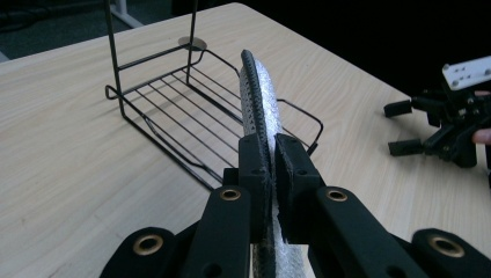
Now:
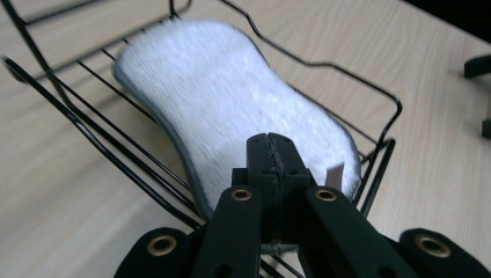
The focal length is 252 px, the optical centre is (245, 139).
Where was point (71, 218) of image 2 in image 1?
[126, 177]
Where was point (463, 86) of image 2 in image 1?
[384, 122]
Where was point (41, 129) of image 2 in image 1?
[106, 127]
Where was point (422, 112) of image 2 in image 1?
[351, 137]
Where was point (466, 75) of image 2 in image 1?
[386, 115]
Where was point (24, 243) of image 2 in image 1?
[102, 187]
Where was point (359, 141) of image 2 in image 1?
hidden
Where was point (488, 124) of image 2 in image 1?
[393, 145]
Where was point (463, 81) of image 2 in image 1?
[385, 119]
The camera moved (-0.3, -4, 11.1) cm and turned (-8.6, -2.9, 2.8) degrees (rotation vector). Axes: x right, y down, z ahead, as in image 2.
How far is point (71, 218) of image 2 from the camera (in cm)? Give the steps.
Same point in image 1: (126, 177)
Lens distortion: small
Corrected for the turn = (126, 177) rotated by (8.6, 2.9, -2.8) degrees = (144, 144)
Disparity in y = 144 - 218 = -74 px
Pixels from centre = 144 - 139 = 5 px
Depth = (focal length * move down - pixels from centre * move ahead) / disparity = (252 * (-4) - 5 * 11.1) / (-74) = (-1008 - 55.5) / (-74) = -1063.5 / (-74) = 14.4 cm
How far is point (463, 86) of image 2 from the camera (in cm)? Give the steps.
Same point in image 1: (384, 122)
Lens distortion: small
Corrected for the turn = (384, 122) rotated by (8.6, 2.9, -2.8) degrees = (403, 75)
Disparity in x = 403 - 463 = -60 px
Pixels from centre = 403 - 245 = 158 px
Depth = (focal length * move right - pixels from centre * move ahead) / disparity = (252 * (-0.3) - 158 * 11.1) / (-60) = (-75.6 - 1753.8) / (-60) = -1829.4 / (-60) = 30.5 cm
